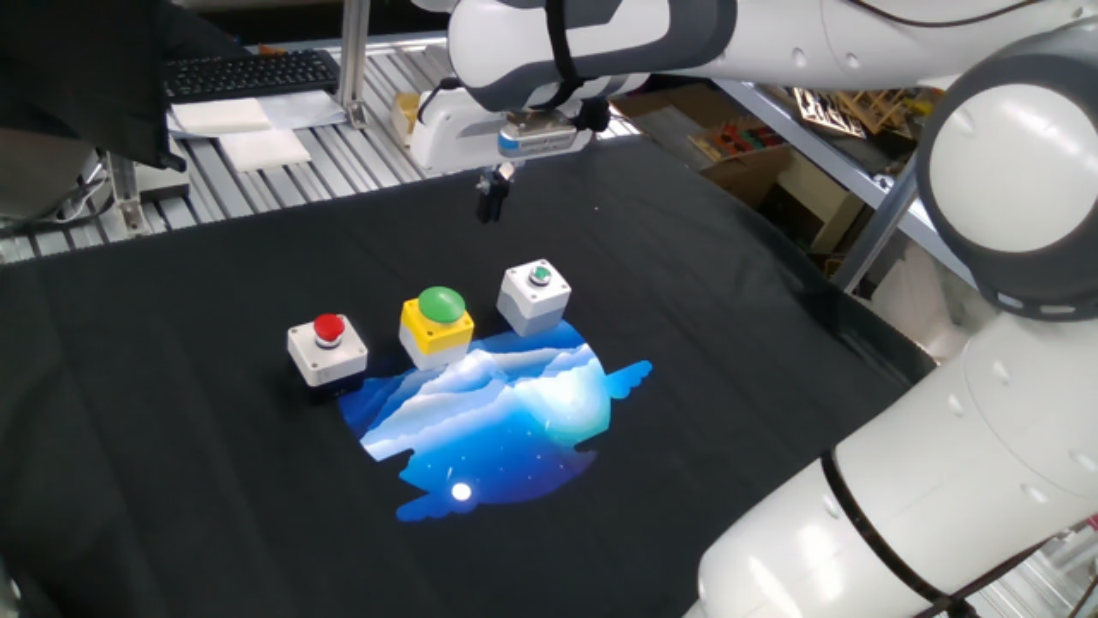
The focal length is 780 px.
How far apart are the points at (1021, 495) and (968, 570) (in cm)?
7.3
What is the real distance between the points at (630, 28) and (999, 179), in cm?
24.5
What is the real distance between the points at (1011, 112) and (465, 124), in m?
0.515
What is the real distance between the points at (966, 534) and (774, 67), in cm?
28.4
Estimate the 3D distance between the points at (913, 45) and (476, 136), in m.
0.448
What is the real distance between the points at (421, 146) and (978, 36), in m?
0.498
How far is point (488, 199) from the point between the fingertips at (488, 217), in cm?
3.5
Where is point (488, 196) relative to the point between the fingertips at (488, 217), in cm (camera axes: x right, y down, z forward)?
0.3, -1.8, -3.3
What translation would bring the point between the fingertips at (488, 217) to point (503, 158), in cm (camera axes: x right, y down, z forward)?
2.2, -5.0, -8.0
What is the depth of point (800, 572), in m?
0.476
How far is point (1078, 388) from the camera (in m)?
0.360
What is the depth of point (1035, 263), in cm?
31.7
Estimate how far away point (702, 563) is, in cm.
52.9
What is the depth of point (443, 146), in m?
0.742
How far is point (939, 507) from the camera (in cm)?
43.0
